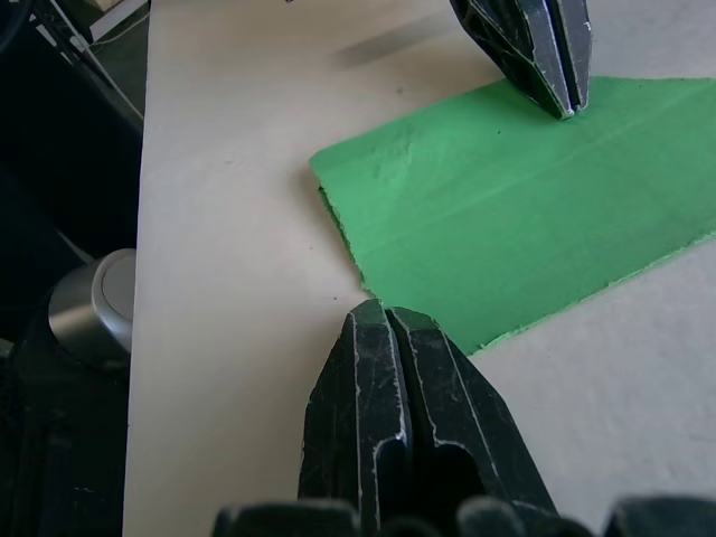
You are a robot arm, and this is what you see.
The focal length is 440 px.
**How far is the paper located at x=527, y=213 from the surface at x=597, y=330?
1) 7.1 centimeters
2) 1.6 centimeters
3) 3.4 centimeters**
3

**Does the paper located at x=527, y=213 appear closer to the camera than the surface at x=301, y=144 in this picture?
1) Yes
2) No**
1

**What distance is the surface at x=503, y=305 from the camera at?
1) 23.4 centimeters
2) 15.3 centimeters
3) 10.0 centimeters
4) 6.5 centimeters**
3

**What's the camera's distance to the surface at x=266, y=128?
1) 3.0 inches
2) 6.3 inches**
2

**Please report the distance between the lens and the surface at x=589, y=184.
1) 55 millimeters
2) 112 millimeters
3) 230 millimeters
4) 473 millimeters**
2

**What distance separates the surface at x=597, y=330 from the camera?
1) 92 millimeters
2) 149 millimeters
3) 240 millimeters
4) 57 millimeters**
1

